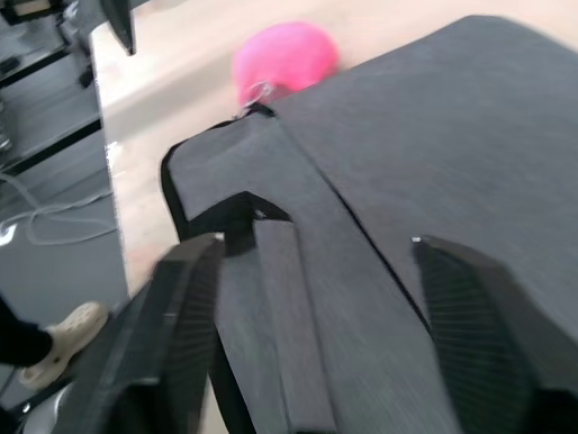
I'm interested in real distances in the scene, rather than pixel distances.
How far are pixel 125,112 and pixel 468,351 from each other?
around 0.421 metres

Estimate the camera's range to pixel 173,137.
around 0.374 metres

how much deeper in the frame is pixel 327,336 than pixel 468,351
around 0.119 metres

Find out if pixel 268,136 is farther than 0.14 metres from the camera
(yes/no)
yes

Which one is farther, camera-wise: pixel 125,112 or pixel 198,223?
pixel 125,112

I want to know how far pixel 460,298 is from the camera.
around 0.081 metres

